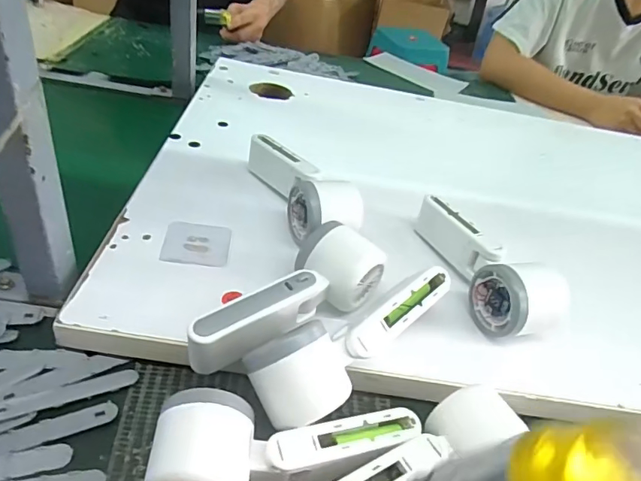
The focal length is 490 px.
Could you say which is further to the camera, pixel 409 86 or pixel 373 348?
pixel 409 86

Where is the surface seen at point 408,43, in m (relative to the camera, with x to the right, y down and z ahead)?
(0.385, -0.867, 2.152)

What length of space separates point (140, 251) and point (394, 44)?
2.016m

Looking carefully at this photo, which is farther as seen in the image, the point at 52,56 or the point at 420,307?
the point at 52,56

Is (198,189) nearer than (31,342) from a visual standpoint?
No

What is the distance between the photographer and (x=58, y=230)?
14.08 inches

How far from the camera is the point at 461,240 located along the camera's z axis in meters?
0.448

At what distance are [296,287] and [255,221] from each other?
5.46 inches

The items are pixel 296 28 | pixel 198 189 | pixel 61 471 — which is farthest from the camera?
pixel 296 28

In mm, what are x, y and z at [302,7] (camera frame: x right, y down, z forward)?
(-94, -1197, 2493)

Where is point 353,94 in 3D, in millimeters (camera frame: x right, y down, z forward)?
(52, -233, 779)

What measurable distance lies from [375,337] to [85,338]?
0.207m

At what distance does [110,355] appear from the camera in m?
0.357

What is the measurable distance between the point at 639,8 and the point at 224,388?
1149mm

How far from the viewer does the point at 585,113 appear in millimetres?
939

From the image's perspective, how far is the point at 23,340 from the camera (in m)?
0.355

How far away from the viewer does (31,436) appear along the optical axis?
30.2cm

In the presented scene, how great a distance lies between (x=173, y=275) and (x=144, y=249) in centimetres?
3.8

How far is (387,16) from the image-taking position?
267.3 centimetres

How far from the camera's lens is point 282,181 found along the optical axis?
1.619 ft

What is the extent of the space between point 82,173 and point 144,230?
0.782 meters

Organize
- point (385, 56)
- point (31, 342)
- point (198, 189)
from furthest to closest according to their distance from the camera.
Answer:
point (385, 56) > point (198, 189) > point (31, 342)

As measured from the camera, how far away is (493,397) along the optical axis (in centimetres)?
33.4
